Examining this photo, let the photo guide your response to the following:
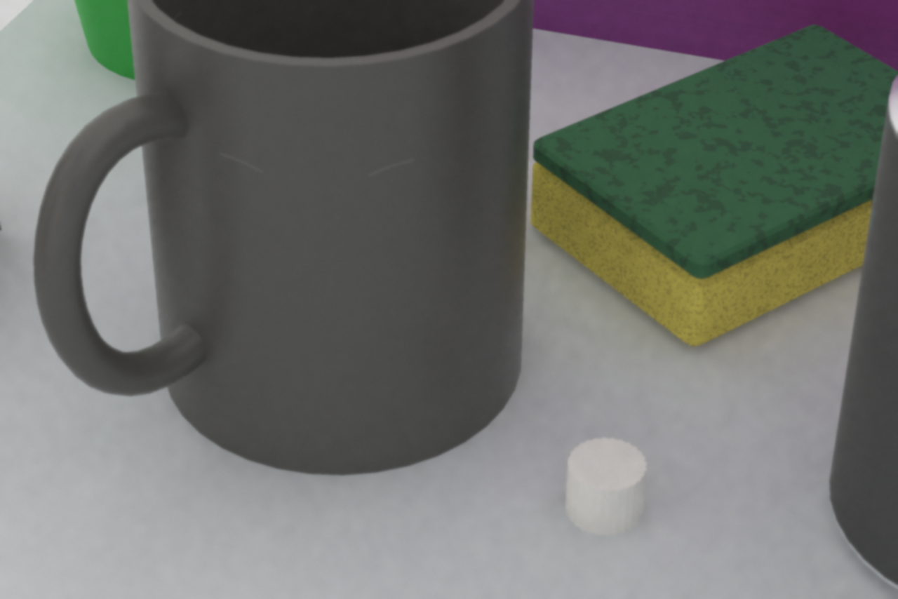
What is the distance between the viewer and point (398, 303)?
0.463m

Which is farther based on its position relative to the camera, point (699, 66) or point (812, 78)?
point (699, 66)

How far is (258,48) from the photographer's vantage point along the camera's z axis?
512mm

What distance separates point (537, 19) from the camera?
645 mm

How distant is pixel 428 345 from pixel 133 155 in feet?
0.502

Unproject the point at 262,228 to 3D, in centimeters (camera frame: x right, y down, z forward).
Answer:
(-3.9, -1.5, 45.0)

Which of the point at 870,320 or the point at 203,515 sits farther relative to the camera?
the point at 203,515

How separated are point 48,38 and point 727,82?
0.207m

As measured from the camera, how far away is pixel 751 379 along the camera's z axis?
1.699ft

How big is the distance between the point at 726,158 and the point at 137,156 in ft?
0.537

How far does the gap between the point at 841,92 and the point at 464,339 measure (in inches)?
5.84

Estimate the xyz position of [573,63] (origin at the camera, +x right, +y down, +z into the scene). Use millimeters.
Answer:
(37, -70, 632)

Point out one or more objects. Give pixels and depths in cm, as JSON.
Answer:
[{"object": "mug", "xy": [314, 224], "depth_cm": 44.7}, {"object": "cap", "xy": [605, 486], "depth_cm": 46.8}]

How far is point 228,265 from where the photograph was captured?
461 millimetres

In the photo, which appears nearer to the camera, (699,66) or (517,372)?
(517,372)

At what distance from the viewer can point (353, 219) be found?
0.446 m

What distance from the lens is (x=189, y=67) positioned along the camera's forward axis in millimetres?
434

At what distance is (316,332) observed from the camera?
0.465m
